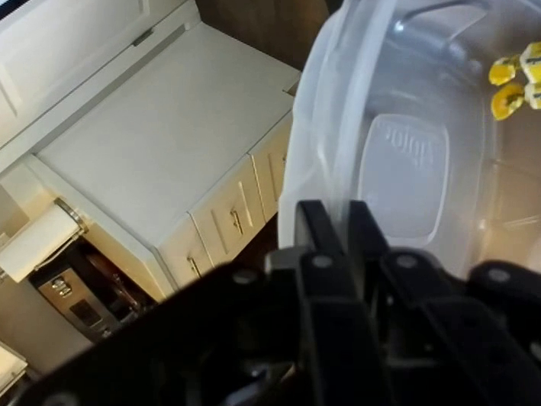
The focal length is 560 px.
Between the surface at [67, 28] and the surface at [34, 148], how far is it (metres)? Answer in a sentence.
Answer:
The 3D distance between the surface at [34, 148] and the surface at [67, 28] comes to 0.39 metres.
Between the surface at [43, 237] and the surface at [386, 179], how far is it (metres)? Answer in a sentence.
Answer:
The 3D distance between the surface at [386, 179] and the surface at [43, 237] comes to 1.70 metres.
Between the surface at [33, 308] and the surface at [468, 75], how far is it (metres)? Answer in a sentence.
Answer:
The 3D distance between the surface at [468, 75] and the surface at [33, 308] comes to 2.18 metres.
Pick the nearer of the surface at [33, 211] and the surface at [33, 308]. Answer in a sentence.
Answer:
From the camera's viewpoint, the closer of the surface at [33, 211] and the surface at [33, 308] is the surface at [33, 211].
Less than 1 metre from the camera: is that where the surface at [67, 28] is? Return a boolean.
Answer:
False
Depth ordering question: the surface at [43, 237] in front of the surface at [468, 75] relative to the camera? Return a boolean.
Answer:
False
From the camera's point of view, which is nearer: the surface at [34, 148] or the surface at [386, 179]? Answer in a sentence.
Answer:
Measured from the camera, the closer of the surface at [34, 148] and the surface at [386, 179] is the surface at [386, 179].
